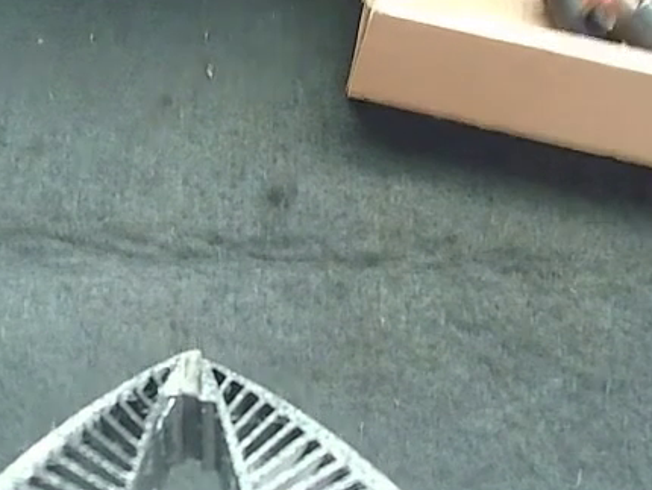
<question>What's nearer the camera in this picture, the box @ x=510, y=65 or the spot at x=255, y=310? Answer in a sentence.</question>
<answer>Checking the box @ x=510, y=65 against the spot at x=255, y=310, the one with less depth is the spot at x=255, y=310.</answer>
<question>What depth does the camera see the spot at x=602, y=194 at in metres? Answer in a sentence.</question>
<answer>The spot at x=602, y=194 has a depth from the camera of 0.243 m.</answer>
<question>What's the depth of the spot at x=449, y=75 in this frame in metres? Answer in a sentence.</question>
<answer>The spot at x=449, y=75 has a depth from the camera of 0.237 m.</answer>
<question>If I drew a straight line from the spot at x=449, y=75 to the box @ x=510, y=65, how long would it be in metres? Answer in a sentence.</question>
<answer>The vector from the spot at x=449, y=75 to the box @ x=510, y=65 has a length of 0.019 m.</answer>
